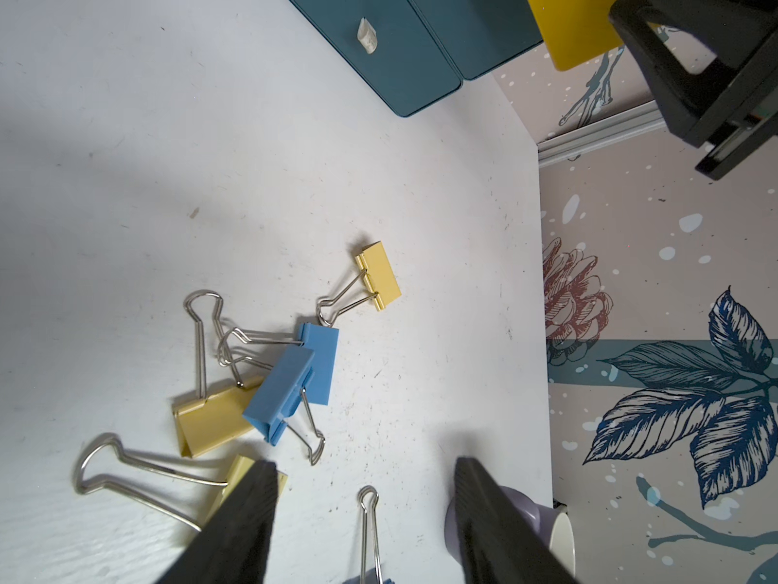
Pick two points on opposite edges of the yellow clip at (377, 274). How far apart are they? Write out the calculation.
Real size ≈ 5.1 cm
Opposite edges: (366, 247), (389, 303)
Apparent size = √((389 − 366)² + (303 − 247)²) = 61 px
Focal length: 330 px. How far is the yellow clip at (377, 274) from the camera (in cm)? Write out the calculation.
Distance from the camera = focal length × real size / apparent size = 330 × 5.1 / 61 = 27.6 cm
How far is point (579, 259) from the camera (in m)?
0.722
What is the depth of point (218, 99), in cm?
21.2
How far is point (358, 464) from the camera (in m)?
0.268
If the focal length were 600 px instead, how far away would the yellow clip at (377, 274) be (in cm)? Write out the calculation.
Distance from the camera = focal length × real size / apparent size = 600 × 5.1 / 61 = 50.2 cm
